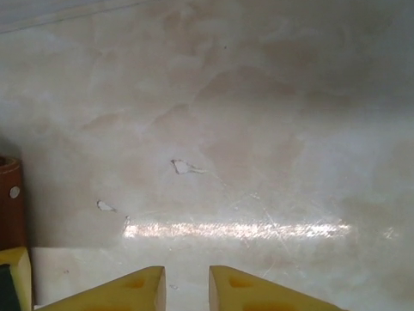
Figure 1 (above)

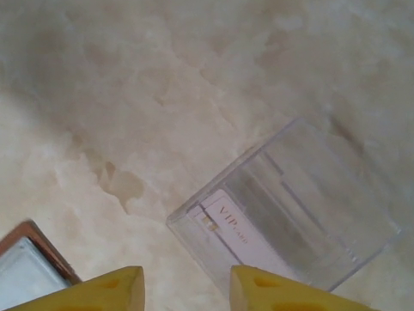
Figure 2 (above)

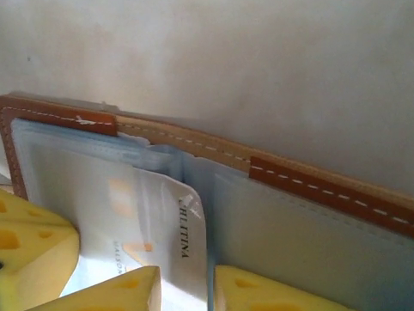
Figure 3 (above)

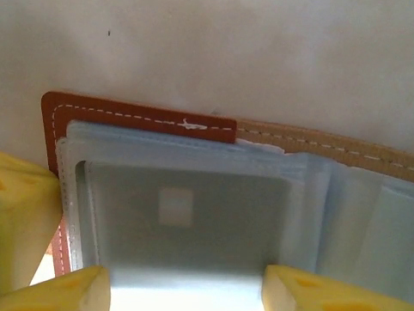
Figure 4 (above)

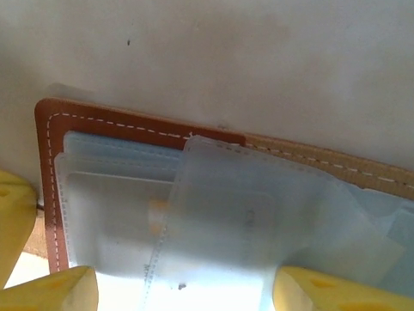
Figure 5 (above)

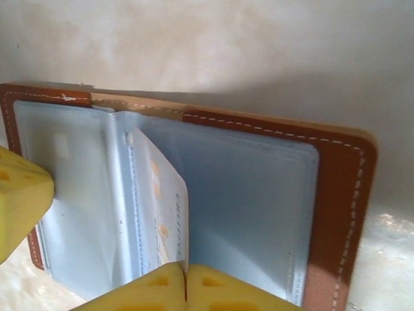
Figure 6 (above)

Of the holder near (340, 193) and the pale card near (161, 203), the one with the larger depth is the pale card.
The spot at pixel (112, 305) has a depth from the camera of 3 in.
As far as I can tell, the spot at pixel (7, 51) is 6 in from the camera.
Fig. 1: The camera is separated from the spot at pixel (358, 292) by 6 in.
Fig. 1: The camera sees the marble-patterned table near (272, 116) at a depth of 6 in.
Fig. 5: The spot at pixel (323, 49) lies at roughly 3 in from the camera.
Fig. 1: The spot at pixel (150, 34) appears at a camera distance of 6 in.
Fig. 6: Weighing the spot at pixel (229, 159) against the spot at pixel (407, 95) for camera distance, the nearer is the spot at pixel (407, 95).
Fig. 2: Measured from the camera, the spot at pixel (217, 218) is 10 in away.
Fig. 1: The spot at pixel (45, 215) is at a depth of 8 in.
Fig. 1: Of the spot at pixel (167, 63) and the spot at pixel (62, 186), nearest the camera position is the spot at pixel (167, 63).
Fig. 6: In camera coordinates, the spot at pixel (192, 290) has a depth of 3 in.
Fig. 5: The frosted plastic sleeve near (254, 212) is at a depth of 3 in.
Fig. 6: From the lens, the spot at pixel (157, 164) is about 5 in away.
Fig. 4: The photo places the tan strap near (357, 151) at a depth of 3 in.
